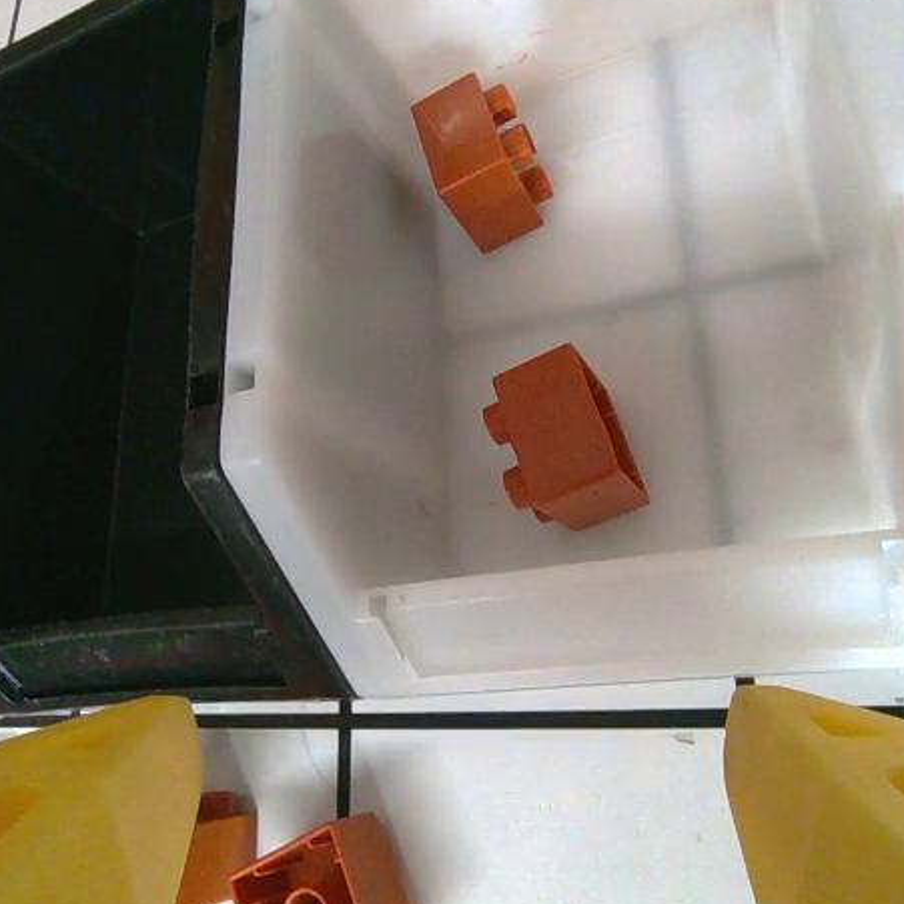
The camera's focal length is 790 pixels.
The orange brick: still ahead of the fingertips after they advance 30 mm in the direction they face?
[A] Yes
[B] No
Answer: A
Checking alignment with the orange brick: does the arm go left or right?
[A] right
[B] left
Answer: B
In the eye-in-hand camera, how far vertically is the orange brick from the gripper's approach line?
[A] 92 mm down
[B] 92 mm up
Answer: A
